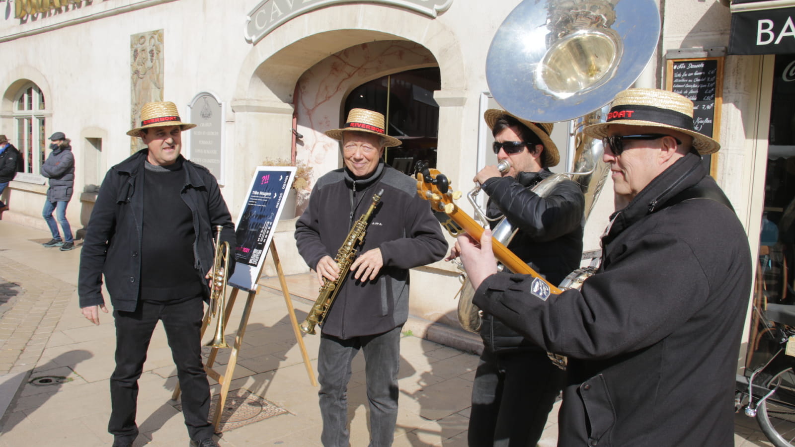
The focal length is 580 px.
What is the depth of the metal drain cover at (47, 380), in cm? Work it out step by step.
Edge pixels: (28, 382), (71, 378)
Physical size ≈ 31.3 cm
Size in pixels = √((71 − 28)² + (382 − 378)²) = 43 px
Depth = focal length × physical size ÷ size in pixels = 580 × 31.3 ÷ 43 = 422.2 cm
